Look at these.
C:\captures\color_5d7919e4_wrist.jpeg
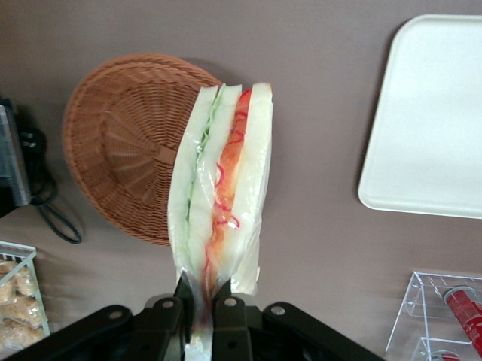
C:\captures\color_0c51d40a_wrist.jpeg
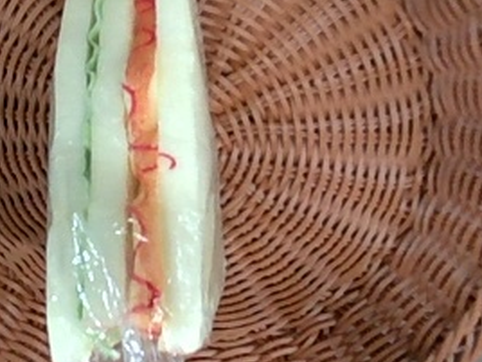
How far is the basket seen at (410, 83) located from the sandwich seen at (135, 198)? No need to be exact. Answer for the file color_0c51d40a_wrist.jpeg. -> Best guess: 132 mm.
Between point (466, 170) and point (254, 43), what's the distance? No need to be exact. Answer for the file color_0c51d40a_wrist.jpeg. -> Around 97 mm.
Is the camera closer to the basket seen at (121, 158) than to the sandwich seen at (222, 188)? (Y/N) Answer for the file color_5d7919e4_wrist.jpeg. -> N
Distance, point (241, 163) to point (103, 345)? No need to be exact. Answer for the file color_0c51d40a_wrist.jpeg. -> Looks like 117 mm.
